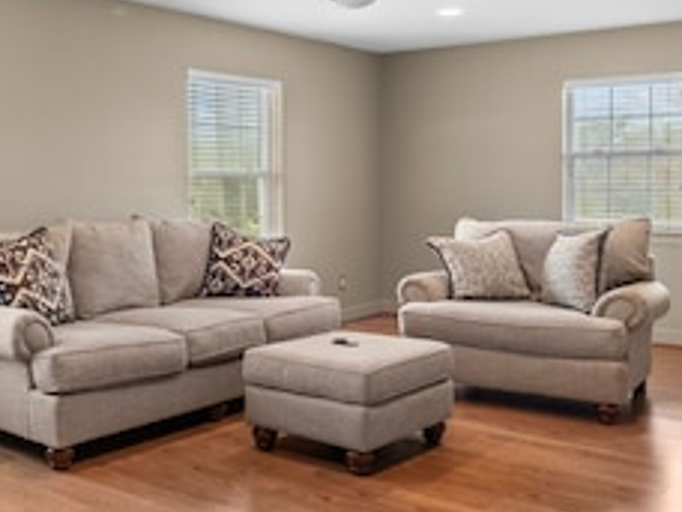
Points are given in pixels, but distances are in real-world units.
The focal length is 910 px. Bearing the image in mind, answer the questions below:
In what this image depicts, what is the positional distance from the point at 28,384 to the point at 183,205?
274 cm

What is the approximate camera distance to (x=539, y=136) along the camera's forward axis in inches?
324

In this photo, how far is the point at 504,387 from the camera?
5540mm

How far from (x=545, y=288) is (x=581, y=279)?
272 mm

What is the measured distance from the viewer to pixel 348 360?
13.8 ft

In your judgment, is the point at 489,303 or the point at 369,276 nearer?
the point at 489,303

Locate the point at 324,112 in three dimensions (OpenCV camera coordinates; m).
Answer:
(-0.18, -1.24, 8.05)

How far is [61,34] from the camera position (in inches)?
211

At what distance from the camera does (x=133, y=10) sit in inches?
234

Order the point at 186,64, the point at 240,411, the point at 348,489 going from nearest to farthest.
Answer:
the point at 348,489, the point at 240,411, the point at 186,64

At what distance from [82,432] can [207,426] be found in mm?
922

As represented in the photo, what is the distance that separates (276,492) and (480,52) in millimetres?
5549

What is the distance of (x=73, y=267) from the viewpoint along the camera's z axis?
4899 millimetres

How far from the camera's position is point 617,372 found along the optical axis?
5.28 meters

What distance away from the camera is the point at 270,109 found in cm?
749

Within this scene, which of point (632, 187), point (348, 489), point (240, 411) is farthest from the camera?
point (632, 187)

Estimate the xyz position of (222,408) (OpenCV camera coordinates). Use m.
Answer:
(-0.66, 0.83, 5.02)

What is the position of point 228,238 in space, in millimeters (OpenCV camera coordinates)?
(-733, -115, 5887)

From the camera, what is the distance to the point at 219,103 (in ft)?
22.7

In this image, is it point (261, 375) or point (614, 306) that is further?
point (614, 306)

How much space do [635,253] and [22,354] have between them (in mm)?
3654

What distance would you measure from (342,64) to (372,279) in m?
2.01

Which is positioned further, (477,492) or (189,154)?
(189,154)
